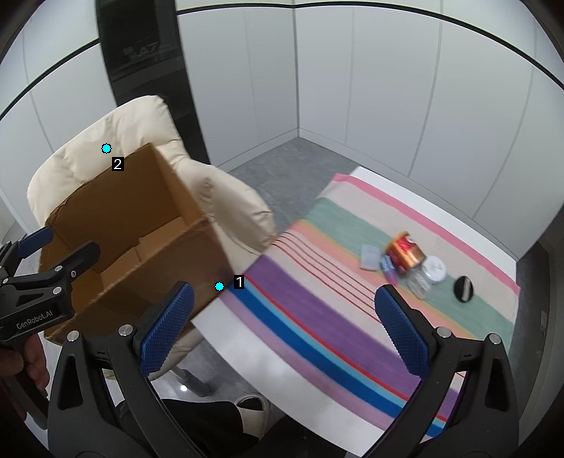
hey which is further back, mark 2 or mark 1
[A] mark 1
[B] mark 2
[B]

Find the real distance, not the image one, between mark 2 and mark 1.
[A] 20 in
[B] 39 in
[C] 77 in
[A]

